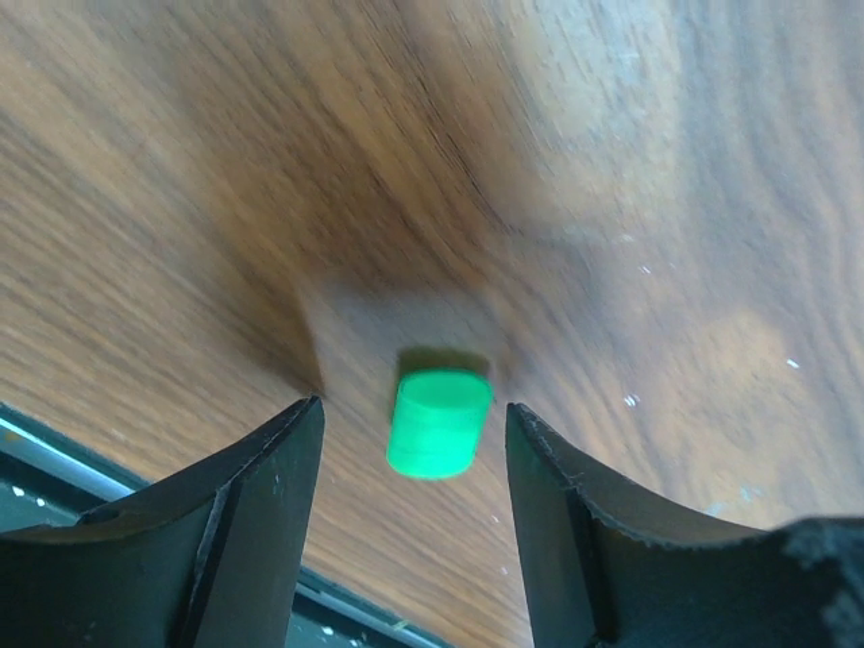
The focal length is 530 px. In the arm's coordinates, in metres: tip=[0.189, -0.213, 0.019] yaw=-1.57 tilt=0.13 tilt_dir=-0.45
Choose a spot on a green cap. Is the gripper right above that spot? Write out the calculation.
Green cap: at (436, 425)
Where the gripper would land: (411, 415)
Error right in the picture ≈ 0.007 m
Error up in the picture ≈ 0.005 m
Picture right, in the arm's axes = (cos(yaw), sin(yaw)) = (cos(-1.57), sin(-1.57)) = (0.001, -1.000)
Picture up, in the arm's axes = (-sin(yaw), cos(yaw)) = (1.000, 0.001)
Move = error right × picture right + error up × picture up = 0.007 × (0.001, -1.000) + 0.005 × (1.000, 0.001) = (0.005, -0.007) m
Goal = tip + move = (0.189, -0.213) + (0.005, -0.007) = (0.194, -0.220) m
Distance to move = √(0.005² + (-0.007)²) = 0.009 m
Lined up (within 0.02 m)? 0.009 < 0.02, so yes
